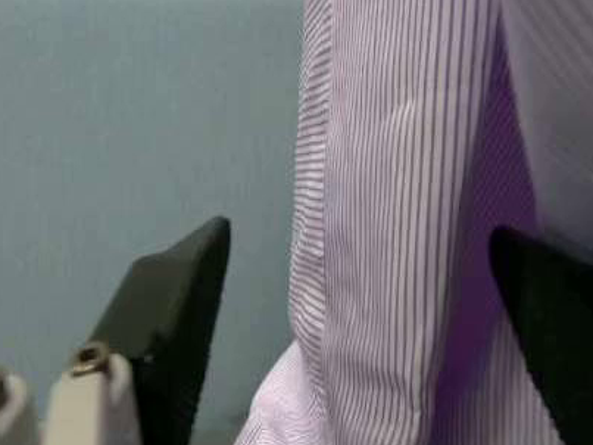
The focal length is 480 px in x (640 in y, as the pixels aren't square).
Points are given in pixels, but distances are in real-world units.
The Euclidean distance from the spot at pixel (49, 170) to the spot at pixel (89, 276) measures 84 mm.
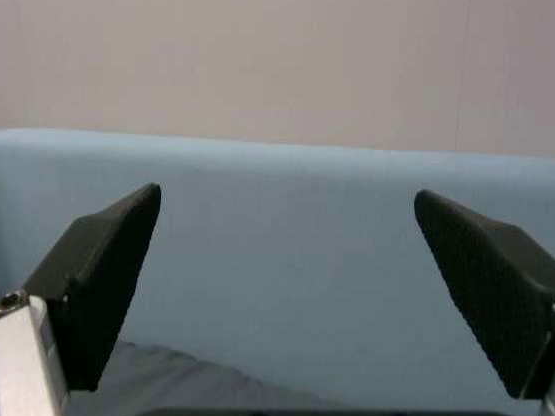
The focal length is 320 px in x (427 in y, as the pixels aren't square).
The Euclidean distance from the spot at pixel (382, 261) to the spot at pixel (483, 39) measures 361 mm.
